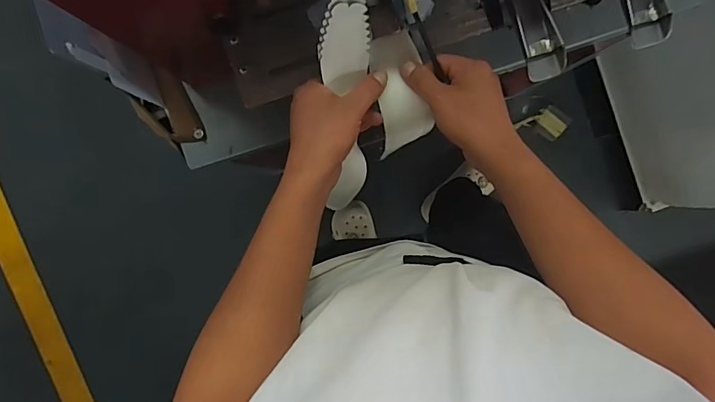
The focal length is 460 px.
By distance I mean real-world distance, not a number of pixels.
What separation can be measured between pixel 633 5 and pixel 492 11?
0.129m

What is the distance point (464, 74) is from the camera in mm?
412

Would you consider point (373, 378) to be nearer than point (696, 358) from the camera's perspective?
Yes

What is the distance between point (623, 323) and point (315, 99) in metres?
0.303

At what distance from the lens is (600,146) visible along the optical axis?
122.9 centimetres

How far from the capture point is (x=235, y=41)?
1.464 ft

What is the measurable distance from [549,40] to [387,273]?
27.1cm

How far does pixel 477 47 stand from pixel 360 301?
0.700m

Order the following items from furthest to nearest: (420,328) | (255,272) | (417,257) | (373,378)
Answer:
1. (417,257)
2. (255,272)
3. (420,328)
4. (373,378)

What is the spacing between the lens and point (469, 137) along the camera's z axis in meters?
0.400

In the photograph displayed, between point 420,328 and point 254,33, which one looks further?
point 254,33

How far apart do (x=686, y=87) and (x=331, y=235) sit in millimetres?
868

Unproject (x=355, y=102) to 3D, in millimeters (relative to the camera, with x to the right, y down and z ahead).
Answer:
(-2, -88, 408)

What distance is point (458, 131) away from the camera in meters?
0.403

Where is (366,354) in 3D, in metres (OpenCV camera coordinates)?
(0.005, 0.097, 0.286)

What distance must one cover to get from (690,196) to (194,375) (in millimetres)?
1143

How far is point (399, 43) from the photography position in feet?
1.448

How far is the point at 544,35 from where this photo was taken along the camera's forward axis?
0.442 meters

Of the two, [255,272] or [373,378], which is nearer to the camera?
[373,378]

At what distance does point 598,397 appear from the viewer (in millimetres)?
242

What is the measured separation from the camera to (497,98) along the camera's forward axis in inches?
15.79

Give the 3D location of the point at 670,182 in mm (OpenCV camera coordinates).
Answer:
(733, -43, 1079)

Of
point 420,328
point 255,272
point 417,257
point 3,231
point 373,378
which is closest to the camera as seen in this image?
point 373,378
